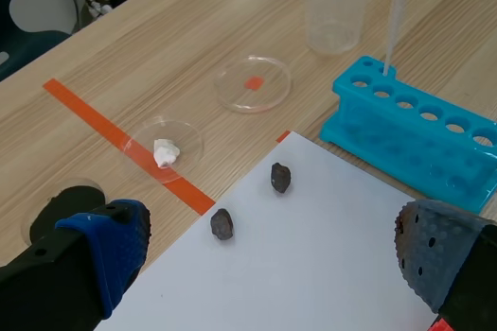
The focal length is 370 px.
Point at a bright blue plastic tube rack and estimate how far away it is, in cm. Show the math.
Position in the image: (426, 139)
Edges: (394, 176), (435, 97)
Span in the image = sqrt((435 - 394)**2 + (176 - 97)**2) = 89 px
Physical span ~ 7.6 cm
Depth = focal length * physical span / span in the image = 370 * 7.6 / 89 = 31.6 cm
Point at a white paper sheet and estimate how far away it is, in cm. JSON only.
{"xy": [293, 323], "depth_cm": 29.8}
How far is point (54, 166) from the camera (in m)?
0.421
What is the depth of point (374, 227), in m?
0.335
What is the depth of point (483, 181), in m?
0.320
